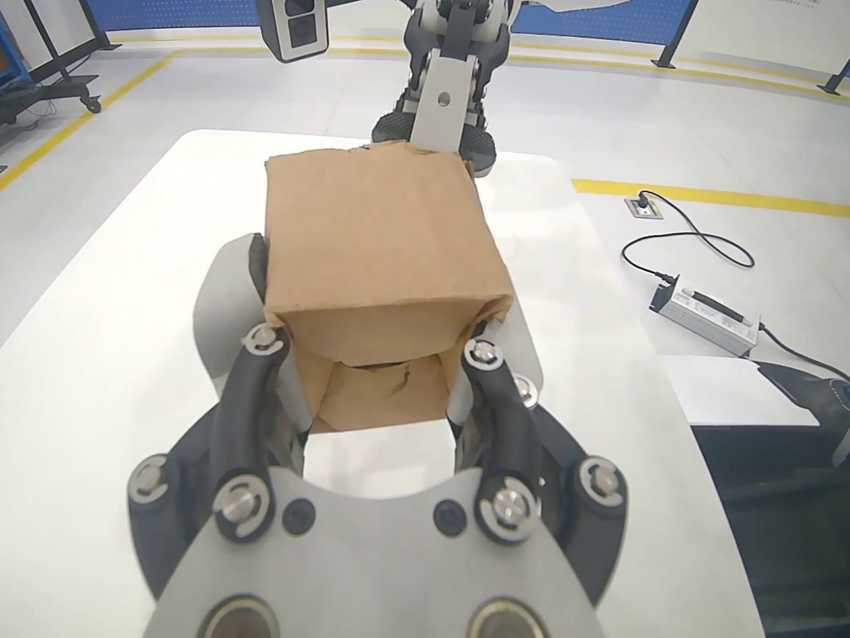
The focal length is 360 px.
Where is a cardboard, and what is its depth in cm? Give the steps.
Position in the image: (385, 262)
Edge pixels: (266, 298), (506, 269)
Apparent size = sqrt((506 - 266)^2 + (298 - 269)^2) = 242 px
Actual size ≈ 6.7 cm
Depth = focal length * actual size / apparent size = 360 * 6.7 / 242 = 10.0 cm
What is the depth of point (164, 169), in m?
0.486
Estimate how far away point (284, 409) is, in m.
0.088
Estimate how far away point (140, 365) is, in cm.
29.0
